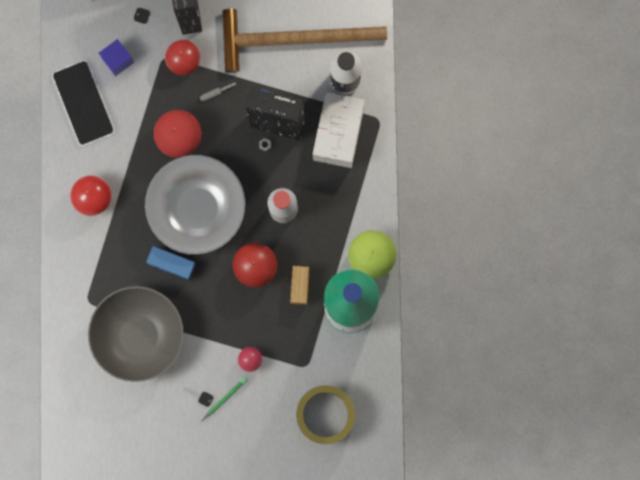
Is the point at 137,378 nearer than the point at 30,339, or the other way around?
the point at 137,378

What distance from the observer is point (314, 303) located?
2962 millimetres

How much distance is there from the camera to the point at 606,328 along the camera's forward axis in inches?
153.36

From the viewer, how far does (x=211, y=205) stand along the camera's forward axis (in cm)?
298.0

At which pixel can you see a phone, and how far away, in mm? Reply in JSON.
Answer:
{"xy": [83, 103], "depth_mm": 2999}

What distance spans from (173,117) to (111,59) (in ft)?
0.518

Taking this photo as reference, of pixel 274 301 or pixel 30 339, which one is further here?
pixel 30 339

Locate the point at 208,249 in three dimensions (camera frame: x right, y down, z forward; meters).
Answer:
(-0.191, 0.016, 2.928)

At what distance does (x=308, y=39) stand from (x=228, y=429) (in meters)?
0.693

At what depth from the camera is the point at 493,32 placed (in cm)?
398.0

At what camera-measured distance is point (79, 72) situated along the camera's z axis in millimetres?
3006

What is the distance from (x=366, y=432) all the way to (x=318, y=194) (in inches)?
16.58

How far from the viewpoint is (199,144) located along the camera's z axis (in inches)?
118.00

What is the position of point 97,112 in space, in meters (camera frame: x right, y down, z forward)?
(-0.390, -0.224, 2.997)

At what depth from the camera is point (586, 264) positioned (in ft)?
12.839

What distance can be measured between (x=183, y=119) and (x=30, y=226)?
3.623 feet

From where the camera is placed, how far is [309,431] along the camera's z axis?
9.476 ft
